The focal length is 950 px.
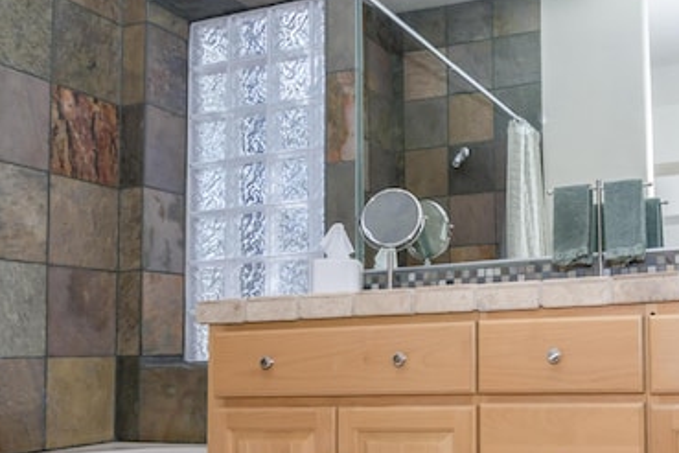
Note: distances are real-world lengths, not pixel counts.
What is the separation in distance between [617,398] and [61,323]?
1.95 meters

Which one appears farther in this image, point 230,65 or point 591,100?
point 230,65

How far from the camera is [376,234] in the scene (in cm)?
265

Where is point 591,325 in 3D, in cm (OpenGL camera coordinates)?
(50, -20, -186)

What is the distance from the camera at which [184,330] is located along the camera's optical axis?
341 centimetres

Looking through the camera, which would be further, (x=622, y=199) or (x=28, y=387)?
(x=28, y=387)

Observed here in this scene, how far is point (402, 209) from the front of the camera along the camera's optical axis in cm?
263

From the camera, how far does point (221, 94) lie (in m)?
3.48

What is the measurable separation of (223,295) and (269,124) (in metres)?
0.62

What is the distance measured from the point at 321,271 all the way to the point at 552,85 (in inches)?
32.3

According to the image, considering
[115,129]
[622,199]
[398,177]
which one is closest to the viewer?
[622,199]

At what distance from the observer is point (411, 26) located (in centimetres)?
286

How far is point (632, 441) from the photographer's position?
1800 mm

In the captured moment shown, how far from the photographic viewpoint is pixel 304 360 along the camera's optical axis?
2.20 meters

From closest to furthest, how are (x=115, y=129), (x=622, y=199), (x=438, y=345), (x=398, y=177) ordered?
(x=438, y=345) < (x=622, y=199) < (x=398, y=177) < (x=115, y=129)

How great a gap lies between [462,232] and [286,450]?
0.85 m

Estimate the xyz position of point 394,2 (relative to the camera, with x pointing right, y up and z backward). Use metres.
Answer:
(0.17, 0.69, -2.88)

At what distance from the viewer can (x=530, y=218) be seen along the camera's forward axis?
8.47 ft

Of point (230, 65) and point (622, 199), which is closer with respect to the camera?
point (622, 199)

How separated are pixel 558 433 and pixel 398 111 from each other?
1279 millimetres

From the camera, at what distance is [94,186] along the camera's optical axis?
329 cm

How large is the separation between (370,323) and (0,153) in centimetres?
142

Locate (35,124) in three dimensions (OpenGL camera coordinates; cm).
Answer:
(-95, 32, -307)
